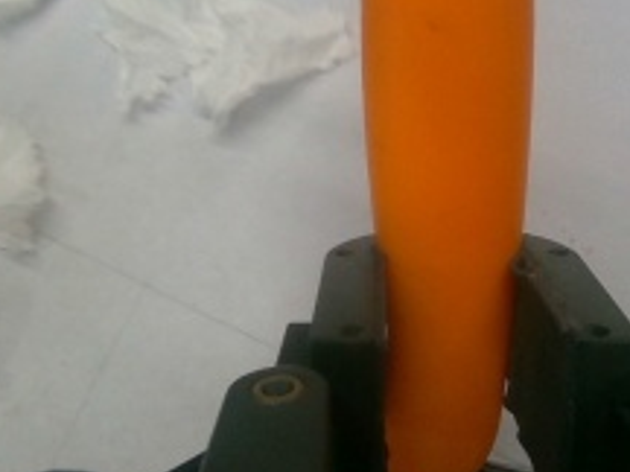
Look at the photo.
### Estimate the distance from the camera to the spot at (109, 1). Give it in millimetres.
227

### Depth of the spot at (543, 106) from the viewer (millimetres)?
168

### Which is the closer of the two, the spot at (126, 120) or the spot at (421, 129)?
spot at (421, 129)

### For this image, determine the depth of the brush seen at (444, 123). Give it in millimetres.
87

### the depth at the spot at (602, 16) (millimetres)?
171

### how far apart the brush seen at (444, 123) and the spot at (602, 16)
Give it in millimetres.
115

